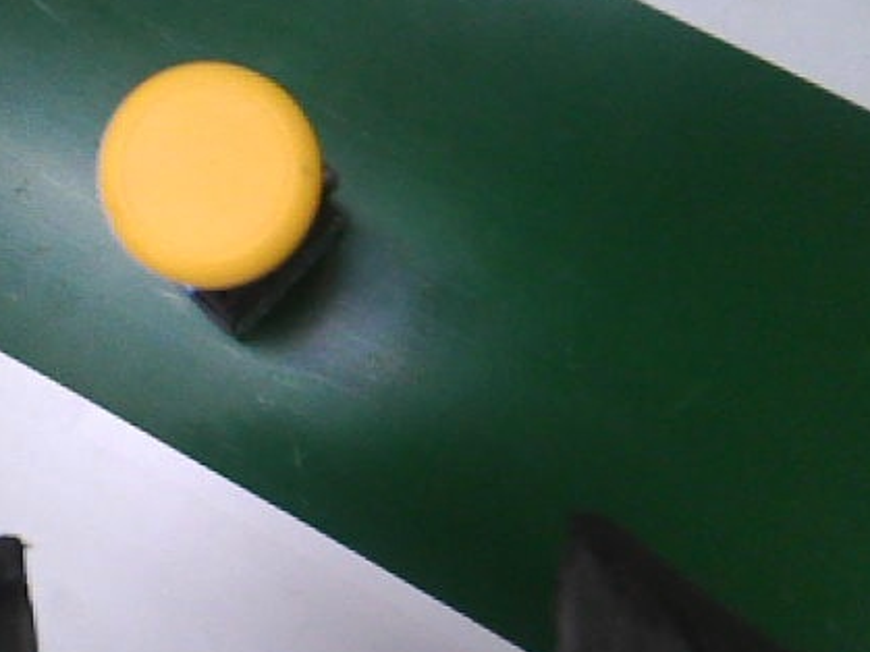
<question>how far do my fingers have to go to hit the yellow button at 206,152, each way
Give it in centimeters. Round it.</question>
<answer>left 1 centimetre, up 4 centimetres, forward 6 centimetres</answer>
